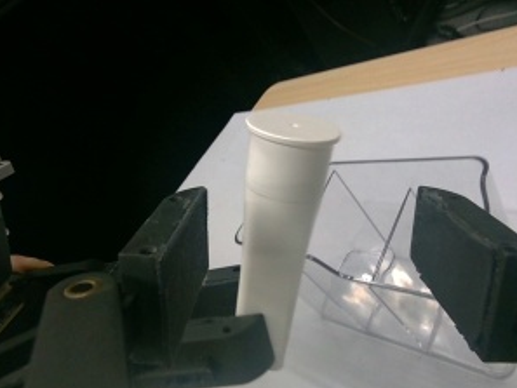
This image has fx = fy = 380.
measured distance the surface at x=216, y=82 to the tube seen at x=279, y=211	121.6 cm.
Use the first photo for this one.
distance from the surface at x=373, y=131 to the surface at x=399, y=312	23.9 cm.
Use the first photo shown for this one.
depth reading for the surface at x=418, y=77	42.0 cm.
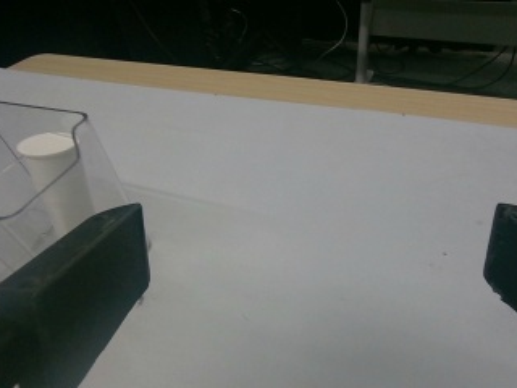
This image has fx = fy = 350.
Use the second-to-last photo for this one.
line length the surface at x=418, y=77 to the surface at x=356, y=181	27.4 cm.
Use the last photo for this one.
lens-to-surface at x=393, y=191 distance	25.7 cm.
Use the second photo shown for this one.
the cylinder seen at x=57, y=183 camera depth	16.8 cm.
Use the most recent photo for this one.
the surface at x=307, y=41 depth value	185.9 cm.
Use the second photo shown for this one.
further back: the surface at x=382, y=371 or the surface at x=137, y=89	The surface at x=137, y=89.
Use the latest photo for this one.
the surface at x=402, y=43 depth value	176.0 cm.
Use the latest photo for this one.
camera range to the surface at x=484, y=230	22.2 cm.
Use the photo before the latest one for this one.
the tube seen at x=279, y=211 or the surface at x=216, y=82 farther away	The surface at x=216, y=82.
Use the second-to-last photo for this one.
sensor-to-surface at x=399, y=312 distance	17.5 cm.
